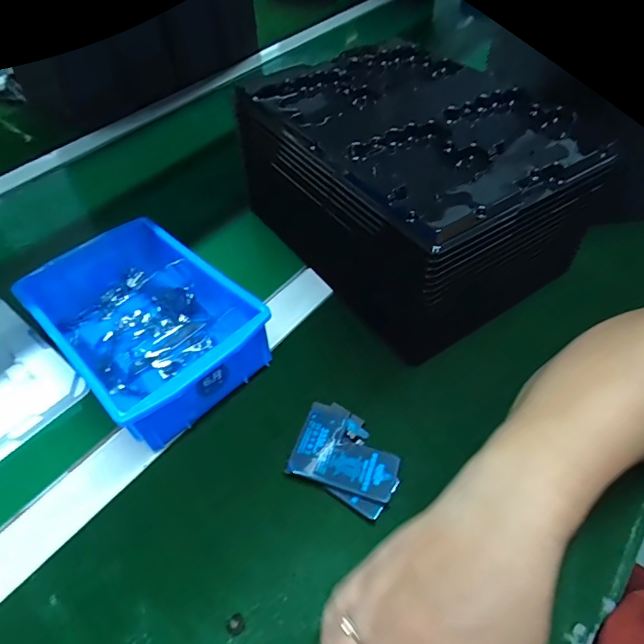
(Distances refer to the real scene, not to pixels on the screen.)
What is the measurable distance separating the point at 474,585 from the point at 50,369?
36.2 centimetres

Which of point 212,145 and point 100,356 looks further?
point 212,145

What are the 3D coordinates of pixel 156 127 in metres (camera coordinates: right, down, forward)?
(-0.244, -0.288, 0.693)

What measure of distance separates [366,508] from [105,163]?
582 millimetres

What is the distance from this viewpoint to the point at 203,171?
61.7cm

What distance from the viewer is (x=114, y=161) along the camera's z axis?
2.135 ft

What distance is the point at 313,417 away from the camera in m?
0.361

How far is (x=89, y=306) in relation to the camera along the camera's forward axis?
45.6cm

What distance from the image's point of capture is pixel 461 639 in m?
0.201

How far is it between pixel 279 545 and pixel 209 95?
0.672 meters

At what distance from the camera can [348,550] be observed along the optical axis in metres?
0.305

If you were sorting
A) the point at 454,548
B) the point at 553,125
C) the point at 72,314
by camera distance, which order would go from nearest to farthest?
the point at 454,548 → the point at 553,125 → the point at 72,314

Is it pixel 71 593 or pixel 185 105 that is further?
pixel 185 105

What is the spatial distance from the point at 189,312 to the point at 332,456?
198mm

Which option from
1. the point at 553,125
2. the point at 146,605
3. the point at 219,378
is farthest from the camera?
the point at 553,125

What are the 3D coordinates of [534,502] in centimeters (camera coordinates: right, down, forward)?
(10.3, 8.8, 22.9)

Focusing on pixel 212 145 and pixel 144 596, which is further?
pixel 212 145

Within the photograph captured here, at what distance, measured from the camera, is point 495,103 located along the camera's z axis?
0.440 metres

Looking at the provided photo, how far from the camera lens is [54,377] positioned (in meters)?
0.395

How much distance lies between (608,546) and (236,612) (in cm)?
24.2

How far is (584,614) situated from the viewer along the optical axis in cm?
27.7

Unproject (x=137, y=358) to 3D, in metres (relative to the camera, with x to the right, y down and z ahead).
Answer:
(-0.159, 0.032, 0.406)

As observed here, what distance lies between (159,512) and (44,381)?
156 millimetres
